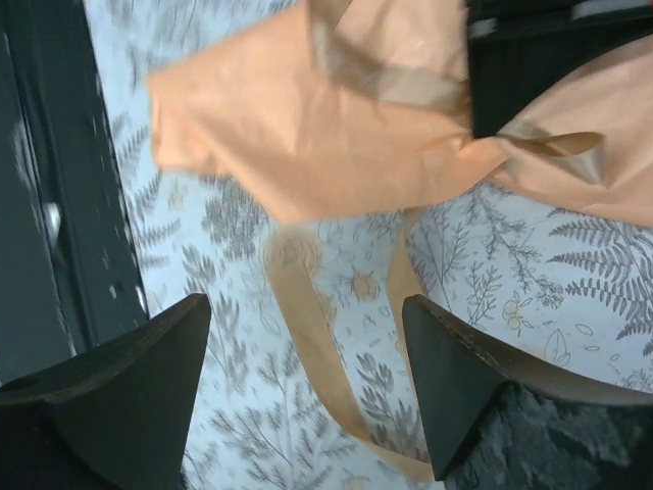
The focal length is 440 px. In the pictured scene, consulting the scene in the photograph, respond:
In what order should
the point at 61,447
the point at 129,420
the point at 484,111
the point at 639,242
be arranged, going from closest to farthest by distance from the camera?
1. the point at 61,447
2. the point at 129,420
3. the point at 484,111
4. the point at 639,242

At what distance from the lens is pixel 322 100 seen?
11.36 inches

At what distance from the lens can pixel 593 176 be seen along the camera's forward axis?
0.26 m

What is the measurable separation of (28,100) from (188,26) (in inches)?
5.18

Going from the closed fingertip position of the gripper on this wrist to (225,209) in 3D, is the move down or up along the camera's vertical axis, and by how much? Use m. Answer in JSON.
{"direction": "up", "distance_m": 0.045}

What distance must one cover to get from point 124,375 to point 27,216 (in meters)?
0.29

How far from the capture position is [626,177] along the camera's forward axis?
26.5cm

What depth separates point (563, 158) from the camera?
0.27 m

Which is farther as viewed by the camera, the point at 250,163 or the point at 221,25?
the point at 221,25

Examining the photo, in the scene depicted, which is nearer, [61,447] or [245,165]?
[61,447]

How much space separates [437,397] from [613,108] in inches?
9.60

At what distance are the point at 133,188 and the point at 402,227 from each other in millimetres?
193

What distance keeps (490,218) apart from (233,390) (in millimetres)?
211

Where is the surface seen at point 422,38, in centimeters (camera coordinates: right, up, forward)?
(6.1, 13.1, 28.4)

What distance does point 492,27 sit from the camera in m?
0.22

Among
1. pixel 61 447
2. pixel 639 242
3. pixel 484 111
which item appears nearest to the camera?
pixel 61 447

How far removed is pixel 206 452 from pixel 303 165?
0.21m

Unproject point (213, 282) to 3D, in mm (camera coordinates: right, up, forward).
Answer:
(-79, -26, 306)

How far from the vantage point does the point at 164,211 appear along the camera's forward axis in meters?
0.31

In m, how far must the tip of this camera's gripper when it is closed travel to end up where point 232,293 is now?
0.17

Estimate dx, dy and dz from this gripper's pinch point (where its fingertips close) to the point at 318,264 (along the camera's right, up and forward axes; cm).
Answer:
(0.1, 0.6, 15.5)

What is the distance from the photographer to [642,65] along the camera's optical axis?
262 millimetres

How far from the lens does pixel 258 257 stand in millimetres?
306

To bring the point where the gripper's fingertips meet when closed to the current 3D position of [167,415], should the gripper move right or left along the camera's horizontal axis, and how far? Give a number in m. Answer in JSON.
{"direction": "left", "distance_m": 0.032}

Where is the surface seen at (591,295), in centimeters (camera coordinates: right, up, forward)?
(17.5, -3.4, 29.7)

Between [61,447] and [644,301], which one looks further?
[644,301]

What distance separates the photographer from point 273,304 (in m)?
0.30
